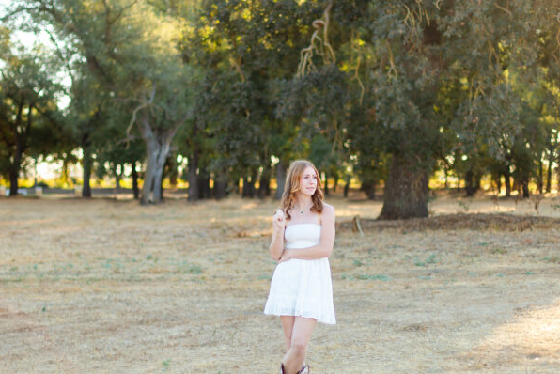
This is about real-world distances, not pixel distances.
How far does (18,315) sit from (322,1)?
496 inches

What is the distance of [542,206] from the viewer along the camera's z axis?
136 feet

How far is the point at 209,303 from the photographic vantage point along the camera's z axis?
12.0 meters

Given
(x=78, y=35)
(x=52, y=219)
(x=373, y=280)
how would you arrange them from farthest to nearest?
1. (x=78, y=35)
2. (x=52, y=219)
3. (x=373, y=280)

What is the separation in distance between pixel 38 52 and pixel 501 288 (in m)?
40.0

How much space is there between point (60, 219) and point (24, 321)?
2454 centimetres

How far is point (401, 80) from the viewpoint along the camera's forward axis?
63.4 ft

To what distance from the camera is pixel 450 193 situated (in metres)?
68.9

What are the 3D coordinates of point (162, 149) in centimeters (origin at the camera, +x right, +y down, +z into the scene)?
(-627, -198, 4734)

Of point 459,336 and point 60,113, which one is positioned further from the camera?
point 60,113

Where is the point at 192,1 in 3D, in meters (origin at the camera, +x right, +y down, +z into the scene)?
(-4.61, -9.75, 46.61)

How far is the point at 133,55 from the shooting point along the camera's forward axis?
41847 millimetres

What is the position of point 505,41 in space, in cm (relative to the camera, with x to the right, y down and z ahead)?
(498, -321, 1940)

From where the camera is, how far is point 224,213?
38.5 meters

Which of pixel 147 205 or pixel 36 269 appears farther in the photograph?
pixel 147 205

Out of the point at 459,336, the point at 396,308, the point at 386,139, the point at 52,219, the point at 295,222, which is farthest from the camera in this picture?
the point at 52,219

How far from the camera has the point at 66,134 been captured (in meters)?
59.4

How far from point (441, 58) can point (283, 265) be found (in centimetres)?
1621

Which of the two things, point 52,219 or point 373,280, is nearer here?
point 373,280

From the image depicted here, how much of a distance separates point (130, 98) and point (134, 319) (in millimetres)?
33261

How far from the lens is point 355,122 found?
74.6ft

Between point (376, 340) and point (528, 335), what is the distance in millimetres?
1536

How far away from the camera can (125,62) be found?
42.4 m
